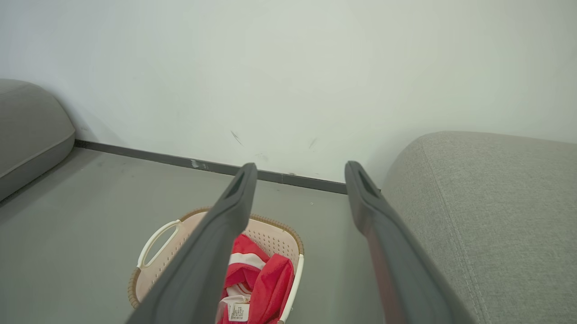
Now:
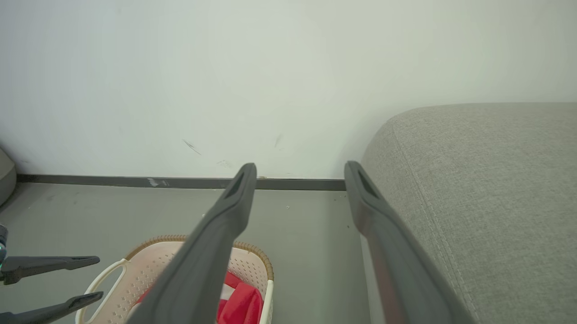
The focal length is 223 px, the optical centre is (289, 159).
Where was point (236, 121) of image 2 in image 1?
[281, 120]
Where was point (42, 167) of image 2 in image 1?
[98, 136]
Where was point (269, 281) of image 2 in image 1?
[301, 255]
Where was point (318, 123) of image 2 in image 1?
[352, 132]
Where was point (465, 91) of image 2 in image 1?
[490, 122]
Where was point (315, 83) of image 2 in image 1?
[357, 98]
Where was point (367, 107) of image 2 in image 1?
[399, 125]
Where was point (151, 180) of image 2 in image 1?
[193, 161]
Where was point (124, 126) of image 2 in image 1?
[182, 111]
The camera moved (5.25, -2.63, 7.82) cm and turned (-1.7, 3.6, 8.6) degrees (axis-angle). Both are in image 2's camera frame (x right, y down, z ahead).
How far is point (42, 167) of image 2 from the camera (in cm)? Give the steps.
In image 1: (98, 136)
Lens distortion: too large to triangulate
Depth ≈ 80.3 cm
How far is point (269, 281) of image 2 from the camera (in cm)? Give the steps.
In image 1: (301, 255)
Lens distortion: small
Corrected for the turn = (301, 255) rotated by (1.7, -3.6, -8.6) degrees = (300, 245)
Parallax in y = 245 - 281 = -36 px
Pixels from centre = 245 - 159 = 86 px
Depth = (focal length × move down - pixels from centre × move ahead) / parallax = (223 × (-2.63) - 86 × 7.82) / (-36) = (-586.49 - 672.52) / (-36) = -1259.01 / (-36) = 35.0 cm
